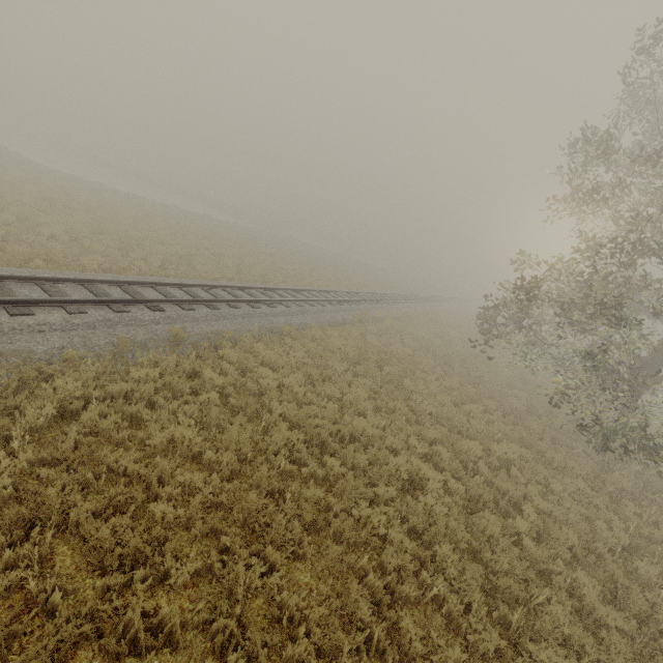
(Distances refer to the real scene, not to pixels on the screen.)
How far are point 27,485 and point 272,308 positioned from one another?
34.9ft

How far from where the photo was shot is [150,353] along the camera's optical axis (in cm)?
860

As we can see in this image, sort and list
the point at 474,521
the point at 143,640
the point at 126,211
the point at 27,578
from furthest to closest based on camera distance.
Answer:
1. the point at 126,211
2. the point at 474,521
3. the point at 27,578
4. the point at 143,640

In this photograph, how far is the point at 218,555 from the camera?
4609 millimetres

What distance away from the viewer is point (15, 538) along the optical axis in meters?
4.02

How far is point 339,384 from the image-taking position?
11.0 m

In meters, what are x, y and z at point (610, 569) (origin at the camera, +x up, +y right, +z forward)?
(-5.09, 5.98, 7.10)

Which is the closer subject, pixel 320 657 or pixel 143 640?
pixel 143 640

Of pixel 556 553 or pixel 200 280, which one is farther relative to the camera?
pixel 200 280

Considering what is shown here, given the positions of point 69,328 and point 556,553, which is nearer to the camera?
point 556,553

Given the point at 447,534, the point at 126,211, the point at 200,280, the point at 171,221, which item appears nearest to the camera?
the point at 447,534

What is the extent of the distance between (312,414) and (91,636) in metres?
5.77

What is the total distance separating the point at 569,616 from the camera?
5844mm

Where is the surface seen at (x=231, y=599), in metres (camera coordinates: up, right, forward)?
(-3.52, -1.31, 4.36)

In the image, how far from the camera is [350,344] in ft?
50.1

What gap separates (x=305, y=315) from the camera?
52.9 ft

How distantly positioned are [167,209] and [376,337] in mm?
28649

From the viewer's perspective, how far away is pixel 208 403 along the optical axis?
26.0 feet

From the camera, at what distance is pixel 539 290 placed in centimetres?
1033

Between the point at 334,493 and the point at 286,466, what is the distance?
1.10 m

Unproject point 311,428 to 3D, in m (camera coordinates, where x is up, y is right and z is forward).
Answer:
(-2.25, -0.47, 7.70)

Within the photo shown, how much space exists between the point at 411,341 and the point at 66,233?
17848 millimetres

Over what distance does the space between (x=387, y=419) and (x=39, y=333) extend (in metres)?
9.08
